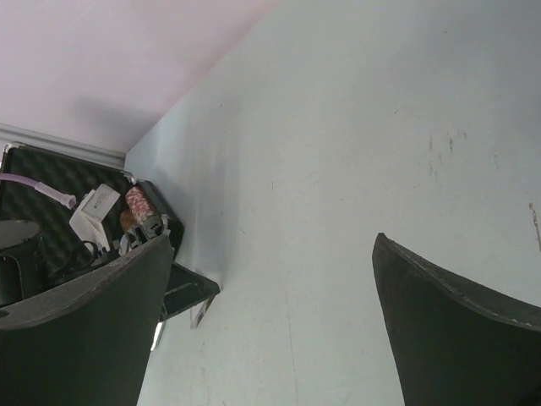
Input: Which has the lower depth value, the spot at column 102, row 302 or the spot at column 86, row 90?
Output: The spot at column 102, row 302
Input: Please determine how far apart the spot at column 460, row 323 and the spot at column 86, row 90 are. (Unit: cm)
Output: 74.1 cm
Input: Roughly how much farther back than the spot at column 492, row 66 is the spot at column 236, row 250, in cm?
Output: 20.1 cm
Input: Depth-wise, the spot at column 460, row 323 or the spot at column 400, row 38: which comes first?
Output: The spot at column 460, row 323
